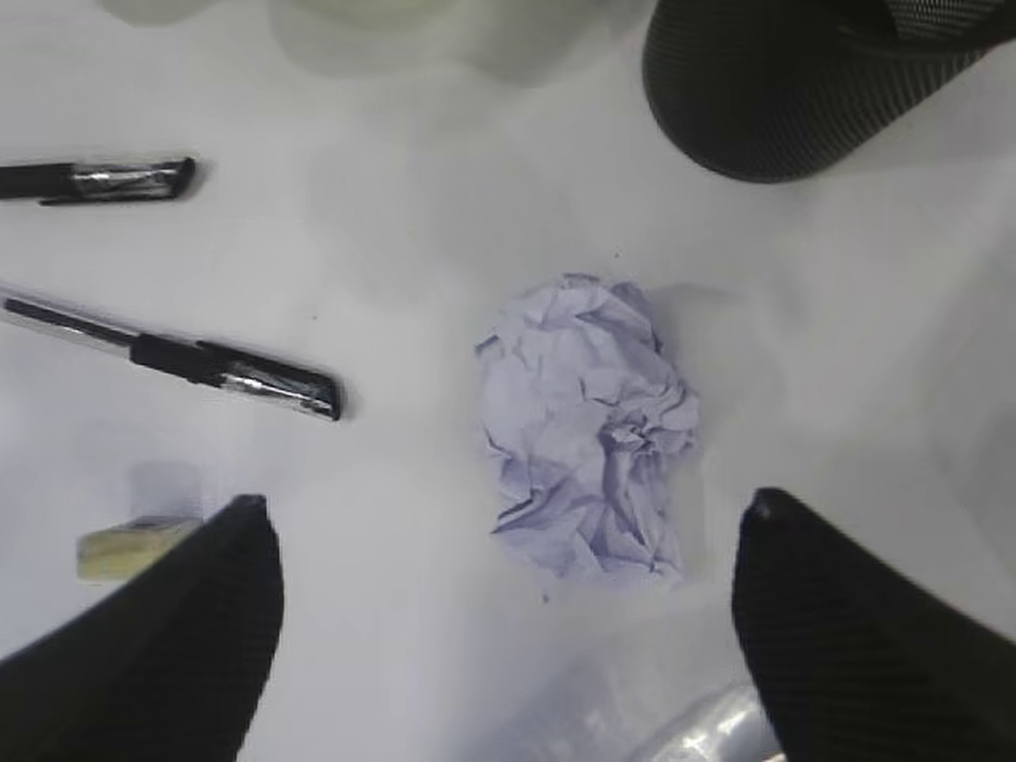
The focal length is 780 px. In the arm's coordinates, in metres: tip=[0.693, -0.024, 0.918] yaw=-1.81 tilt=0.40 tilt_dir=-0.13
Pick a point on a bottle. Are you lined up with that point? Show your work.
Bottle: pixel (715, 731)
Where the gripper would land: (512, 435)
Offset right in the picture ≈ 0.061 m
Offset up in the picture ≈ -0.095 m
Picture right, in the arm's axes = (cos(yaw), sin(yaw)) = (cos(-1.81), sin(-1.81)) = (-0.237, -0.972)
Picture up, in the arm's axes = (-sin(yaw), cos(yaw)) = (0.972, -0.237)
Move = offset right * picture right + offset up * picture up = 0.061 * (-0.237, -0.972) + (-0.095) * (0.972, -0.237) = (-0.107, -0.037) m
Target = tip + move = (0.693, -0.024) + (-0.107, -0.037) = (0.586, -0.061) m
Distance to move = sqrt((-0.107)^2 + (-0.037)^2) = 0.113 m
Lined up (within 0.02 m)? 0.113 >= 0.02, so no
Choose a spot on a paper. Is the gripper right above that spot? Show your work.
Paper: pixel (592, 429)
Where the gripper would land: (512, 435)
Offset right in the picture ≈ 0.021 m
Offset up in the picture ≈ 0.002 m
Picture right, in the arm's axes = (cos(yaw), sin(yaw)) = (cos(-1.81), sin(-1.81)) = (-0.237, -0.972)
Picture up, in the arm's axes = (-sin(yaw), cos(yaw)) = (0.972, -0.237)
Move = offset right * picture right + offset up * picture up = 0.021 * (-0.237, -0.972) + 0.002 * (0.972, -0.237) = (-0.003, -0.021) m
Target = tip + move = (0.693, -0.024) + (-0.003, -0.021) = (0.690, -0.045) m
Distance to move = sqrt((-0.003)^2 + (-0.021)^2) = 0.021 m
Lined up (within 0.02 m)? 0.021 >= 0.02, so no
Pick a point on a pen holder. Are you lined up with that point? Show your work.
Pen holder: pixel (794, 88)
Where the gripper would land: (512, 435)
Offset right in the picture ≈ 0.067 m
Offset up in the picture ≈ 0.084 m
Picture right, in the arm's axes = (cos(yaw), sin(yaw)) = (cos(-1.81), sin(-1.81)) = (-0.237, -0.972)
Picture up, in the arm's axes = (-sin(yaw), cos(yaw)) = (0.972, -0.237)
Move = offset right * picture right + offset up * picture up = 0.067 * (-0.237, -0.972) + 0.084 * (0.972, -0.237) = (0.066, -0.085) m
Target = tip + move = (0.693, -0.024) + (0.066, -0.085) = (0.759, -0.109) m
Distance to move = sqrt(0.066^2 + (-0.085)^2) = 0.108 m
Lined up (within 0.02 m)? 0.108 >= 0.02, so no
